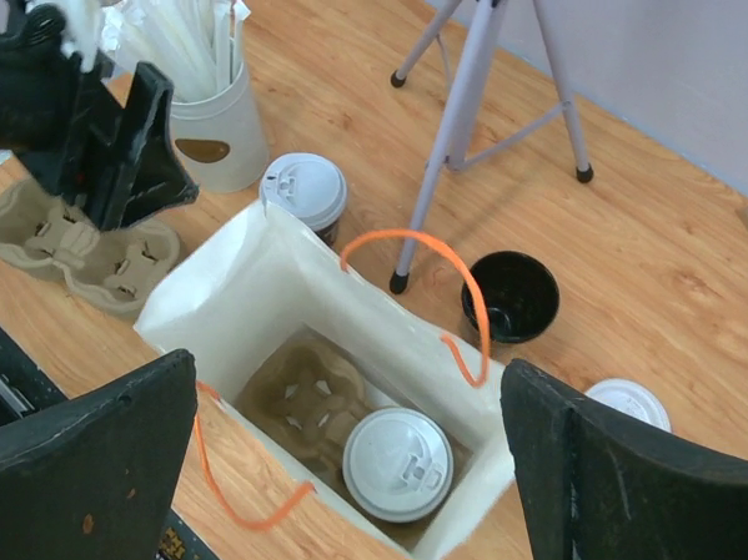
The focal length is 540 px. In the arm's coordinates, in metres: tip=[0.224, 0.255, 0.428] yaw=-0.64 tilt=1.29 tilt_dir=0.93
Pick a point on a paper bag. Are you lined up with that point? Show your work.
Paper bag: at (262, 289)
Going straight down, the gripper lands at: (359, 471)
Gap right in the picture ≈ -0.071 m
Gap up in the picture ≈ 0.119 m
Picture right, in the arm's axes = (cos(yaw), sin(yaw)) = (cos(-0.64), sin(-0.64)) = (0.802, -0.597)
Picture up, in the arm's axes = (-sin(yaw), cos(yaw)) = (0.597, 0.802)
Move = gap right × picture right + gap up × picture up = -0.071 × (0.802, -0.597) + 0.119 × (0.597, 0.802) = (0.014, 0.138) m
Target = tip + move = (0.224, 0.255) + (0.014, 0.138) = (0.238, 0.393) m
Length of the move = √(0.014² + 0.138²) = 0.139 m
Lined up (within 0.02 m)? 0.139 ≥ 0.02, so no
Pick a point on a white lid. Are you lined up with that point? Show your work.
White lid: at (398, 452)
Going straight down, the gripper lands at: (359, 471)
Gap right in the picture ≈ 0.031 m
Gap up in the picture ≈ 0.015 m
Picture right, in the arm's axes = (cos(yaw), sin(yaw)) = (cos(-0.64), sin(-0.64)) = (0.802, -0.597)
Picture up, in the arm's axes = (-sin(yaw), cos(yaw)) = (0.597, 0.802)
Move = gap right × picture right + gap up × picture up = 0.031 × (0.802, -0.597) + 0.015 × (0.597, 0.802) = (0.034, -0.006) m
Target = tip + move = (0.224, 0.255) + (0.034, -0.006) = (0.258, 0.249) m
Length of the move = √(0.034² + (-0.006)²) = 0.035 m
Lined up (within 0.02 m)? 0.035 ≥ 0.02, so no
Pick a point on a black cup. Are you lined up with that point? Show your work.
Black cup: at (516, 281)
Going straight down, the gripper lands at: (359, 471)
Gap right in the picture ≈ 0.152 m
Gap up in the picture ≈ 0.182 m
Picture right, in the arm's axes = (cos(yaw), sin(yaw)) = (cos(-0.64), sin(-0.64)) = (0.802, -0.597)
Picture up, in the arm's axes = (-sin(yaw), cos(yaw)) = (0.597, 0.802)
Move = gap right × picture right + gap up × picture up = 0.152 × (0.802, -0.597) + 0.182 × (0.597, 0.802) = (0.231, 0.055) m
Target = tip + move = (0.224, 0.255) + (0.231, 0.055) = (0.455, 0.310) m
Length of the move = √(0.231² + 0.055²) = 0.237 m
Lined up (within 0.02 m)? 0.237 ≥ 0.02, so no
